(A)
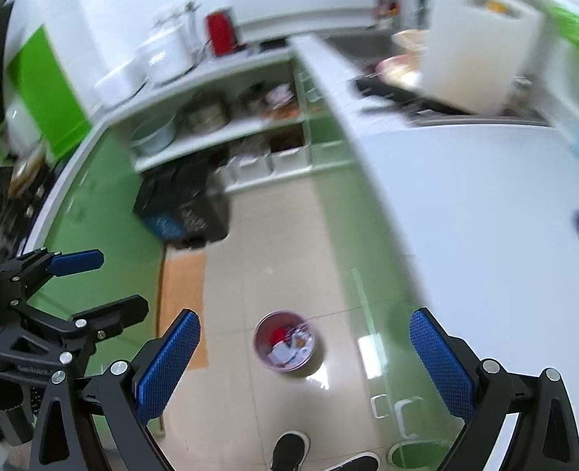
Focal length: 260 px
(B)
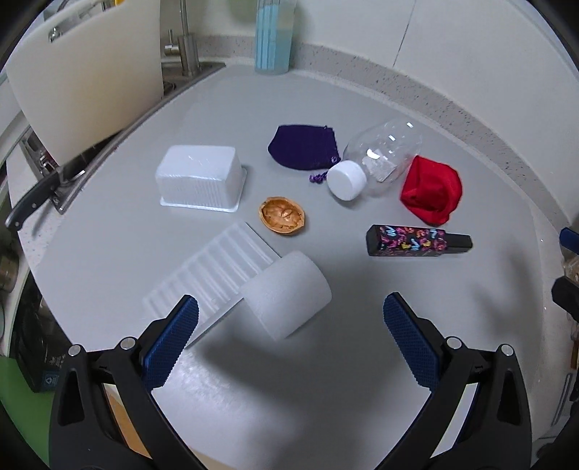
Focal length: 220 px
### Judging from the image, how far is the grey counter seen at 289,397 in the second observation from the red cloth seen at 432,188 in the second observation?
214 millimetres.

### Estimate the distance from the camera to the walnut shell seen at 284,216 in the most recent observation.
184 millimetres.

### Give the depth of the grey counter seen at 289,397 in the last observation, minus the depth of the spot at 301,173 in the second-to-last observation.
-1274 millimetres.

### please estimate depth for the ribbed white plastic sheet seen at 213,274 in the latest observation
161 millimetres.

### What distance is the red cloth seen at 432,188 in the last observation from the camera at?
175 millimetres.

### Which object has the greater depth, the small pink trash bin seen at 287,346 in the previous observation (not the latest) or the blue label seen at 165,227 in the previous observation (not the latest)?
The blue label.

